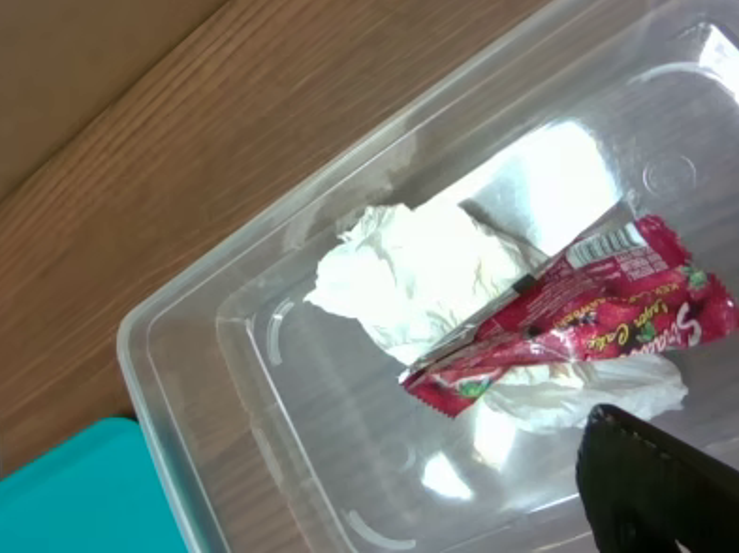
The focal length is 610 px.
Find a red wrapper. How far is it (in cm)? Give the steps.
Location: (621, 300)
Opposite edges: (432, 352), (704, 270)
Apparent span = √((704 − 432)² + (352 − 270)²) = 284 px
Actual span ≈ 11.5 cm
Depth = focal length × actual span ÷ apparent span = 610 × 11.5 ÷ 284 = 24.7 cm
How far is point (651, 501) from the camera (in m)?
0.08
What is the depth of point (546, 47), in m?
0.24
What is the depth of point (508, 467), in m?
0.31
